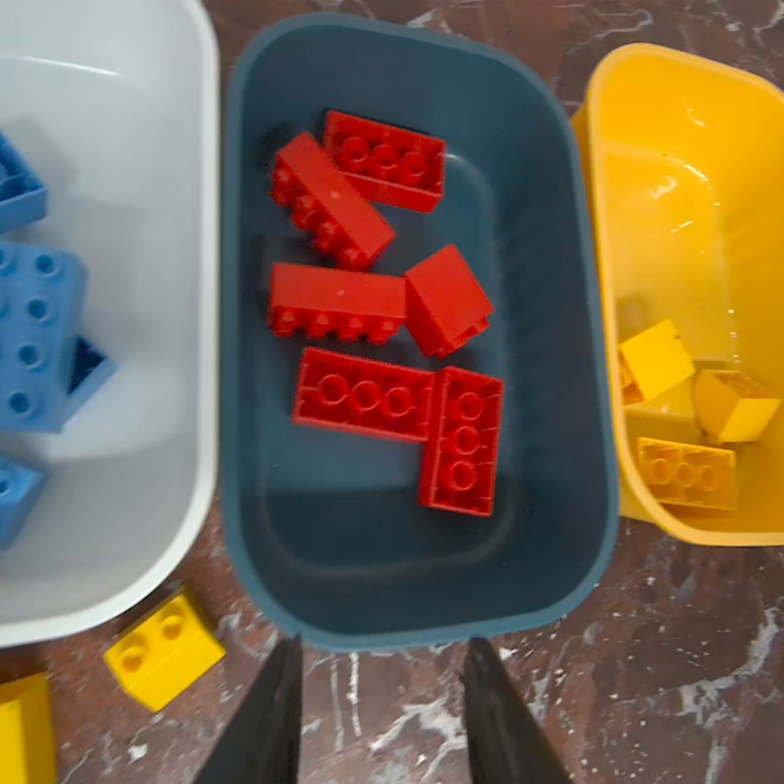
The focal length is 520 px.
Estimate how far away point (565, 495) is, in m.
0.25
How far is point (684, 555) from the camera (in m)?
0.31
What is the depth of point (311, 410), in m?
0.24
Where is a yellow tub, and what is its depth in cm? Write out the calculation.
Location: (767, 534)
Edge pixels: (695, 56), (755, 546)
Size in pixels = sqrt((755 - 695)^2 + (546 - 56)^2) = 494 px
Real size ≈ 24.8 cm
Distance = focal length * real size / size in pixels = 520 * 24.8 / 494 = 26.1 cm
